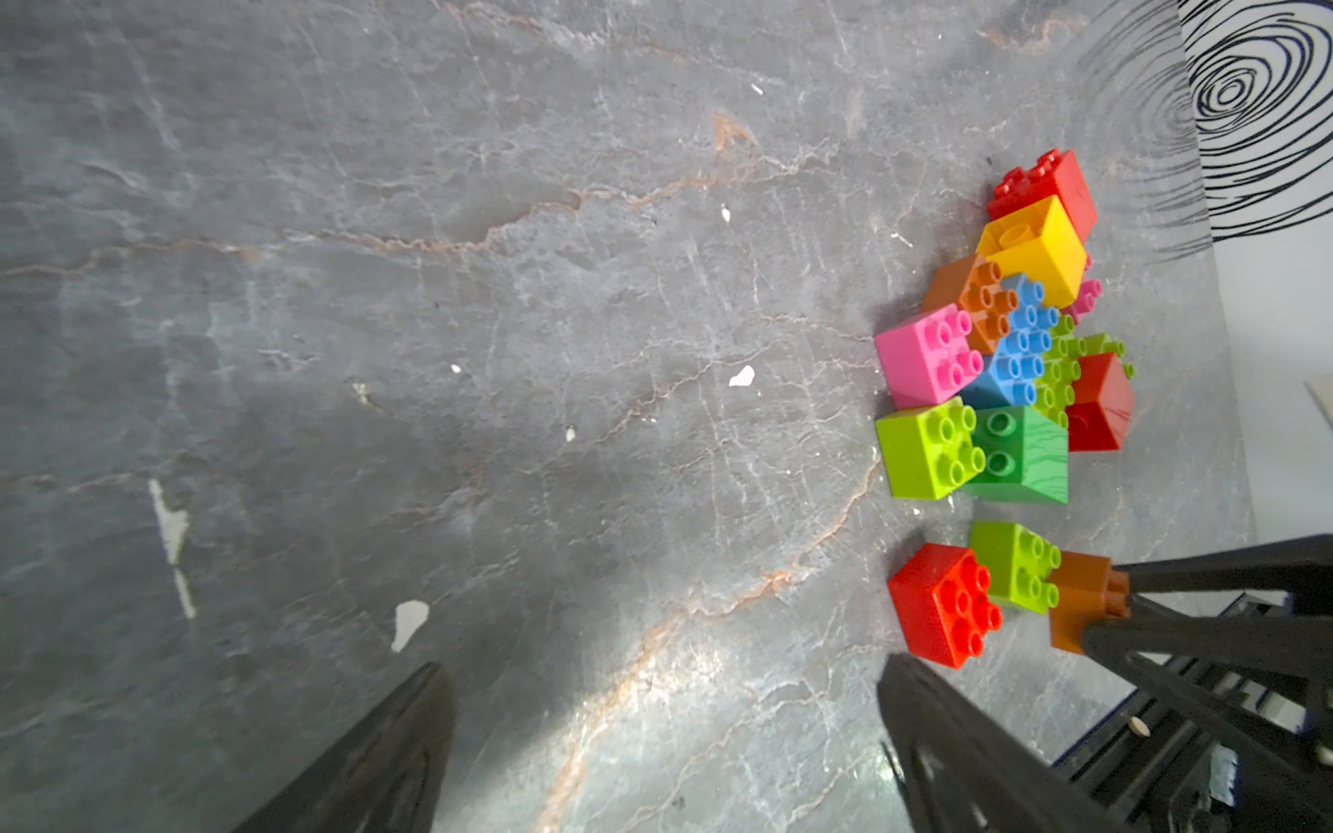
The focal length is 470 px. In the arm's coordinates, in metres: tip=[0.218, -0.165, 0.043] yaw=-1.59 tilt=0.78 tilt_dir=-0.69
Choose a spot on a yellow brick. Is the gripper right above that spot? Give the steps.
Yellow brick: at (1029, 241)
Spot straight below the gripper: (590, 632)
Gap right in the picture ~ 0.213 m
Gap up in the picture ~ 0.143 m
Picture right, in the arm's axes = (cos(yaw), sin(yaw)) = (cos(-1.59), sin(-1.59)) = (-0.019, -1.000)
Picture up, in the arm's axes = (-sin(yaw), cos(yaw)) = (1.000, -0.019)
Move = gap right * picture right + gap up * picture up = 0.213 * (-0.019, -1.000) + 0.143 * (1.000, -0.019) = (0.139, -0.216) m
Goal = tip + move = (0.218, -0.165) + (0.139, -0.216) = (0.357, -0.381) m
Length of the move = sqrt(0.139**2 + (-0.216)**2) = 0.257 m
Lined up (within 0.02 m)? 0.257 >= 0.02, so no
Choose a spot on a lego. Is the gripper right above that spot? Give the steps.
Lego: at (937, 588)
Spot straight below the gripper: (590, 632)
Gap right in the picture ~ 0.129 m
Gap up in the picture ~ -0.001 m
Picture right, in the arm's axes = (cos(yaw), sin(yaw)) = (cos(-1.59), sin(-1.59)) = (-0.019, -1.000)
Picture up, in the arm's axes = (-sin(yaw), cos(yaw)) = (1.000, -0.019)
Move = gap right * picture right + gap up * picture up = 0.129 * (-0.019, -1.000) + (-0.001) * (1.000, -0.019) = (-0.003, -0.129) m
Goal = tip + move = (0.218, -0.165) + (-0.003, -0.129) = (0.215, -0.294) m
Length of the move = sqrt((-0.003)**2 + (-0.129)**2) = 0.129 m
Lined up (within 0.02 m)? 0.129 >= 0.02, so no
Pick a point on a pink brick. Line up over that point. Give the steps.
Pink brick: at (927, 359)
Spot straight below the gripper: (590, 632)
Gap right in the picture ~ 0.131 m
Gap up in the picture ~ 0.081 m
Picture right, in the arm's axes = (cos(yaw), sin(yaw)) = (cos(-1.59), sin(-1.59)) = (-0.019, -1.000)
Picture up, in the arm's axes = (-sin(yaw), cos(yaw)) = (1.000, -0.019)
Move = gap right * picture right + gap up * picture up = 0.131 * (-0.019, -1.000) + 0.081 * (1.000, -0.019) = (0.079, -0.133) m
Goal = tip + move = (0.218, -0.165) + (0.079, -0.133) = (0.297, -0.298) m
Length of the move = sqrt(0.079**2 + (-0.133)**2) = 0.155 m
Lined up before moving (within 0.02 m)? 0.155 >= 0.02, so no
